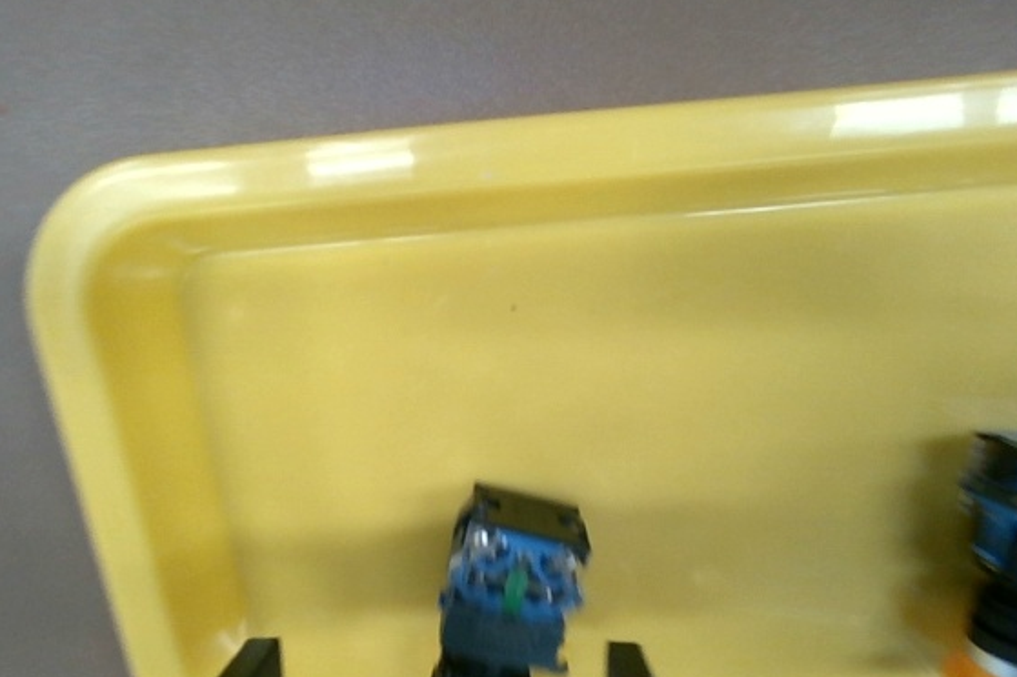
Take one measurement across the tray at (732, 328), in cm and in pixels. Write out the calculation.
True span ≈ 25.1 cm
Edge pixels: (70, 461), (963, 458)
Apparent span = √((963 − 70)² + (461 − 458)²) = 893 px
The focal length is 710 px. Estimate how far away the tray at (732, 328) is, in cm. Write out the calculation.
Depth = focal length × true span / apparent span = 710 × 25.1 / 893 = 20.0 cm
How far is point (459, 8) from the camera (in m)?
0.176
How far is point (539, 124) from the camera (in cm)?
16.2
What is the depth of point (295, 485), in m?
0.214
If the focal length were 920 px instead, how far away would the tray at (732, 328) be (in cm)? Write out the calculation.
Depth = focal length × true span / apparent span = 920 × 25.1 / 893 = 25.9 cm
